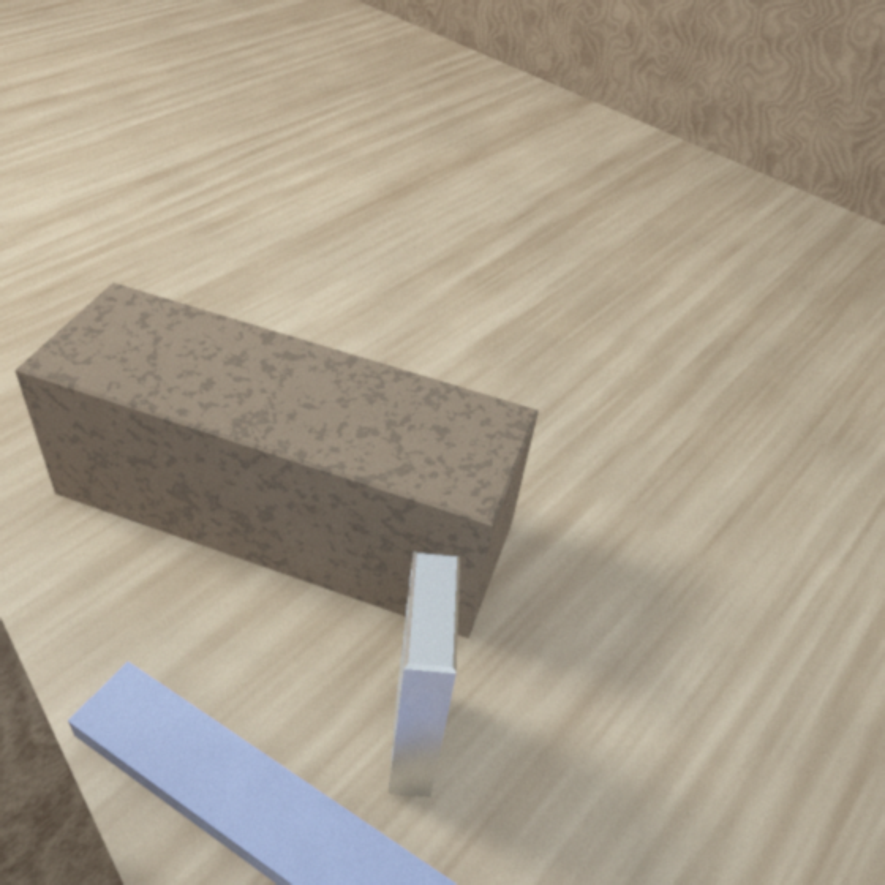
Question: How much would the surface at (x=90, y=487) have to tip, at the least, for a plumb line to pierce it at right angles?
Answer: 90°.

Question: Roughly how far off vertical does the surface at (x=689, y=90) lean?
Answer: 0°.

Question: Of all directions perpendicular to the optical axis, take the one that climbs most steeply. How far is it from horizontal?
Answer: 45°.

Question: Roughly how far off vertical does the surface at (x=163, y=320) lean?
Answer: 90°.

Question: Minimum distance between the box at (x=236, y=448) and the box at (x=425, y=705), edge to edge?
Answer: 0.7 in.

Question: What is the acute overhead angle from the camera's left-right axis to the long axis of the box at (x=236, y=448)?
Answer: 19°.

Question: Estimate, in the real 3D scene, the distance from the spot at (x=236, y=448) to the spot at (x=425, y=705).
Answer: 3.2 in.

